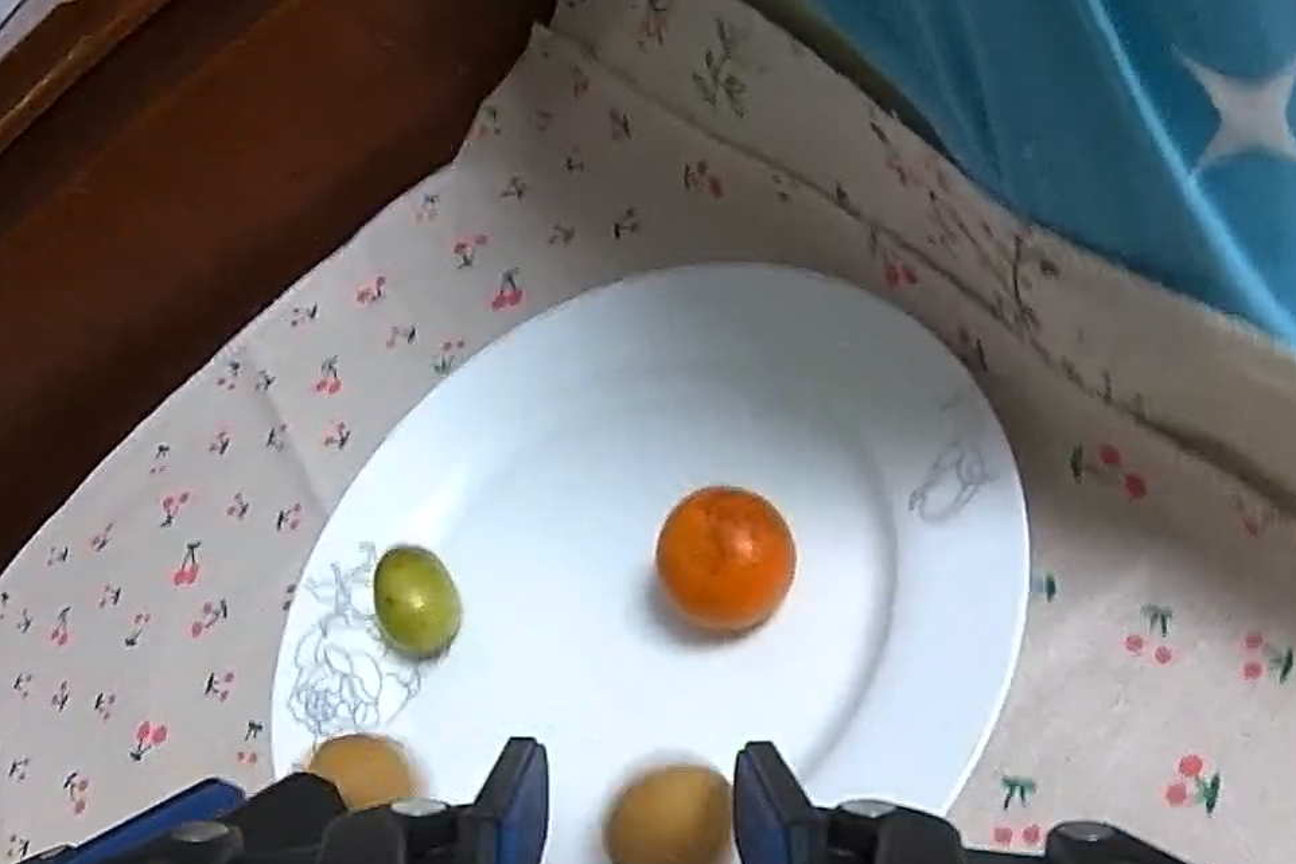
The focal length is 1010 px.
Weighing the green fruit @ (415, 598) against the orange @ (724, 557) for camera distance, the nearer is the orange.
